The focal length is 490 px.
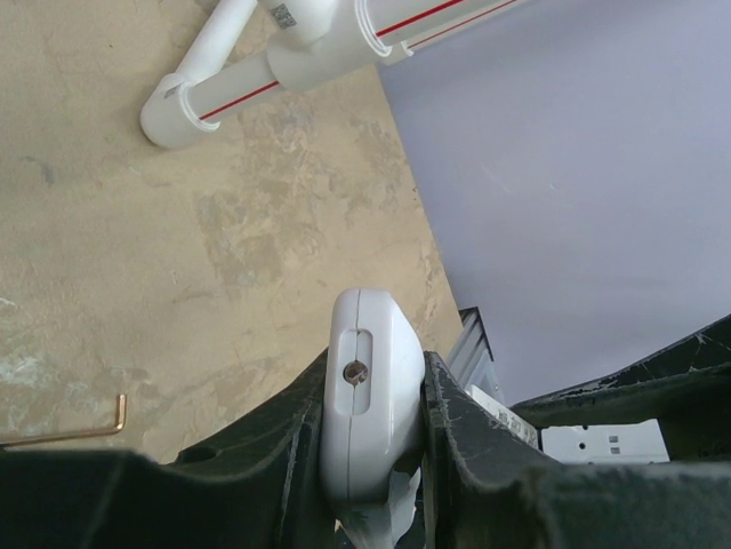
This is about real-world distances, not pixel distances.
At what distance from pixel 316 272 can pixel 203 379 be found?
0.527 feet

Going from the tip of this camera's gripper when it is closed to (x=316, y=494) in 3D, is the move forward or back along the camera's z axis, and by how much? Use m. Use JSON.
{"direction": "back", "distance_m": 0.054}

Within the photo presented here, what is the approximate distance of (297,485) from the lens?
77 mm

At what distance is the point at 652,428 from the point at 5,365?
0.300 m

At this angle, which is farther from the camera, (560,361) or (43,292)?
(560,361)

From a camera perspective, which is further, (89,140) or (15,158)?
(89,140)

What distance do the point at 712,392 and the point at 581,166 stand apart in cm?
53.8

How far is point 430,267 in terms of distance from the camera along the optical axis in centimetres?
68.5

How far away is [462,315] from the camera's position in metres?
0.788

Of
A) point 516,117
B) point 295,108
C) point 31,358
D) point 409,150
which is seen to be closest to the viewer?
point 31,358

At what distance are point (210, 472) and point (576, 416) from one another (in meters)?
0.155

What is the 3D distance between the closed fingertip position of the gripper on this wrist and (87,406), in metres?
0.211

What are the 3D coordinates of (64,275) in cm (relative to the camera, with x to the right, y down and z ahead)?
(-16.5, 0.0, 28.5)

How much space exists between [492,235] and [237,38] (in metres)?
0.456

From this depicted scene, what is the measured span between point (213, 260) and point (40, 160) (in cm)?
12.1

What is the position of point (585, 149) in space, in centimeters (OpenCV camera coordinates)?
(29.5, -16.8, 63.2)

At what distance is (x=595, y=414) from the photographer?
6.94 inches

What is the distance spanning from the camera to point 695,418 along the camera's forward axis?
17.9 cm

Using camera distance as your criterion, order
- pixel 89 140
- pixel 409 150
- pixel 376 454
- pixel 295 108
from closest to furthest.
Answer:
1. pixel 376 454
2. pixel 89 140
3. pixel 295 108
4. pixel 409 150

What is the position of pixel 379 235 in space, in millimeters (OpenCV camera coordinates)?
(18, -47, 585)

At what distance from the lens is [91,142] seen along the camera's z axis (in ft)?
1.031

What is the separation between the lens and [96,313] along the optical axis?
0.296 m

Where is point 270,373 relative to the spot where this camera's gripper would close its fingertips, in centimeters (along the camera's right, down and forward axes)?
(-8.1, 5.3, 24.9)

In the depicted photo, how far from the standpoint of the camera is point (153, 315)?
1.066ft

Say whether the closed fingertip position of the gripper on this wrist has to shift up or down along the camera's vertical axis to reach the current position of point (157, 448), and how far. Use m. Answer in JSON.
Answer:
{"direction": "down", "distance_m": 0.080}

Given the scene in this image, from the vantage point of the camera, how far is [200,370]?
344 mm

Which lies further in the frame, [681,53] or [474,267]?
[474,267]
